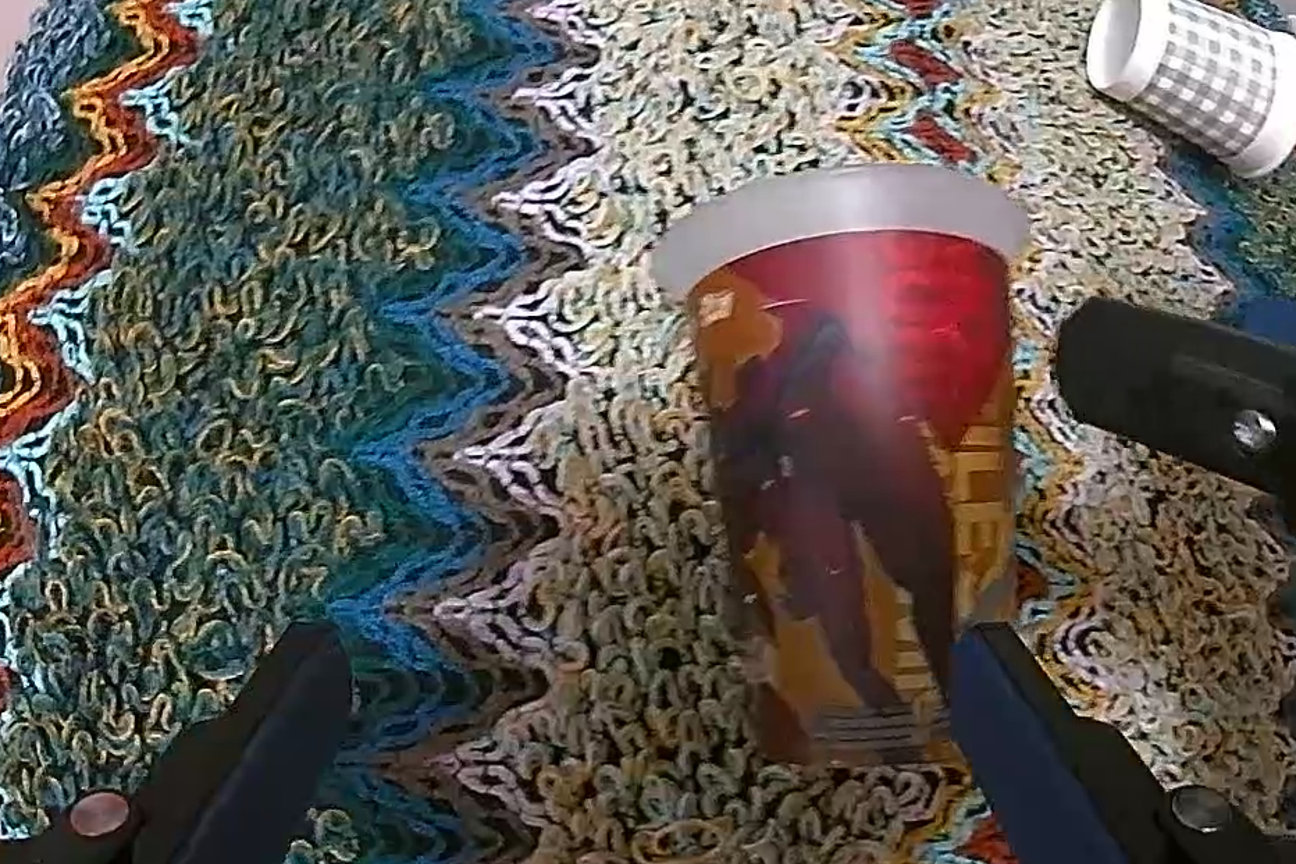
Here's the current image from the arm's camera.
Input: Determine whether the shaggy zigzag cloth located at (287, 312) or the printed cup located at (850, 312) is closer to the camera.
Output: the printed cup
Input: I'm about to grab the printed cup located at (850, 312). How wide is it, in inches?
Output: 2.4 in
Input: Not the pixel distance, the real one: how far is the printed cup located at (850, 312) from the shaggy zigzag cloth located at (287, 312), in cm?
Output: 14.2 cm
